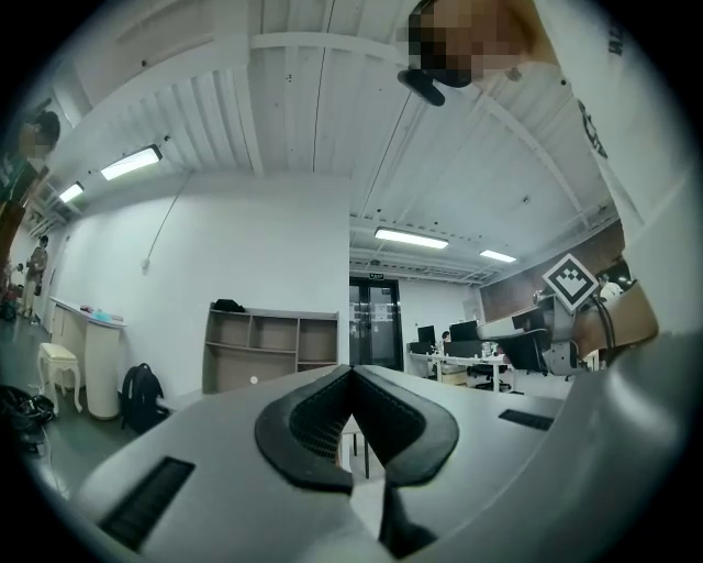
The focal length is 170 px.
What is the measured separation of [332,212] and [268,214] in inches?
23.11

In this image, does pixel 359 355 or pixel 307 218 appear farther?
pixel 359 355

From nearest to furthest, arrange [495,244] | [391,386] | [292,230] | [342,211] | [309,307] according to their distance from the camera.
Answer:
[391,386] < [309,307] < [292,230] < [342,211] < [495,244]

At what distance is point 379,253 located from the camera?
10.327 feet

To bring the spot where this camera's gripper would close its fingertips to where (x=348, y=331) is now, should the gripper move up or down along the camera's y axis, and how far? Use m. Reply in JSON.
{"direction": "down", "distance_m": 0.316}

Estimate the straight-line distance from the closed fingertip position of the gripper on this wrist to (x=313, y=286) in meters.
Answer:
1.145

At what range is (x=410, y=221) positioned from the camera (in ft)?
8.121

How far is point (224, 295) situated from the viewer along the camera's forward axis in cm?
104.8

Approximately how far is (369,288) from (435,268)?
1832 mm

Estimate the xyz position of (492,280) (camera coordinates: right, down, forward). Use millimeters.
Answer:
(4500, 4, 4280)

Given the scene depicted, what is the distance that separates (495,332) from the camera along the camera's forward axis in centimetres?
19.3

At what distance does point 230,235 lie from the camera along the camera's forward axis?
47.32 inches

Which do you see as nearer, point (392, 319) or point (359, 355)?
point (359, 355)

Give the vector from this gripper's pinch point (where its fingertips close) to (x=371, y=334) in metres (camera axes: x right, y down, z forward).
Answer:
(0.516, 1.271, 3.800)

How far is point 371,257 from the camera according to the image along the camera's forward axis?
3176 mm

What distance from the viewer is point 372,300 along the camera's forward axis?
4.205 metres

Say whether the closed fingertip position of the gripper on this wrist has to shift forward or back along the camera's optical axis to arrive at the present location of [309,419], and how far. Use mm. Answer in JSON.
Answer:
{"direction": "back", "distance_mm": 50}

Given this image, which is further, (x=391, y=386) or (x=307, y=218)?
(x=307, y=218)

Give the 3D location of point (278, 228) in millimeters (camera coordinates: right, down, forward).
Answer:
(-618, -453, 1318)

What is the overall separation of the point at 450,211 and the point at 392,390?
2825 millimetres

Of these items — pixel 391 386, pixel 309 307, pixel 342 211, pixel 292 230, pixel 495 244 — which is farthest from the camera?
pixel 495 244

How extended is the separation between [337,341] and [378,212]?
1969 millimetres

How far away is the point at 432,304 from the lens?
4354 millimetres

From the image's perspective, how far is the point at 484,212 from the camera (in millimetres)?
2100

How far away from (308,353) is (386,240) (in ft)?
7.858

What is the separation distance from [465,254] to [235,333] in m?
4.328

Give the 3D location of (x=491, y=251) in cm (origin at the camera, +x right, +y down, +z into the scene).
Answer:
(261.6, -54.9, 249.2)
